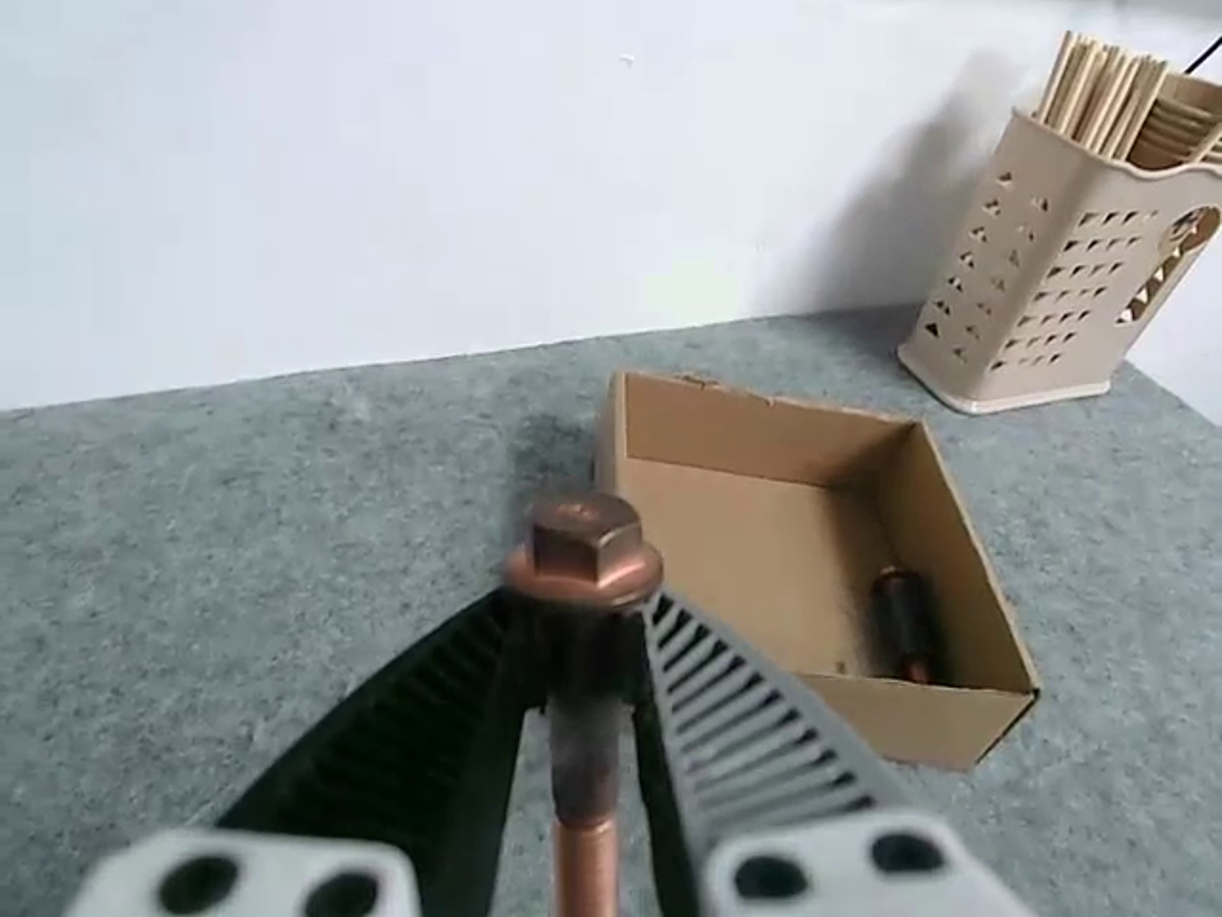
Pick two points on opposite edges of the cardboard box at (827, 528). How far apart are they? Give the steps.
Actual size ≈ 20.8 cm
Opposite edges: (624, 370), (1038, 693)
Size in the image = √((1038 − 624)² + (693 − 370)²) = 525 px
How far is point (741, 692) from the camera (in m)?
0.095
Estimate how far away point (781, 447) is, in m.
0.419
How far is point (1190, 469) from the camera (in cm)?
51.9
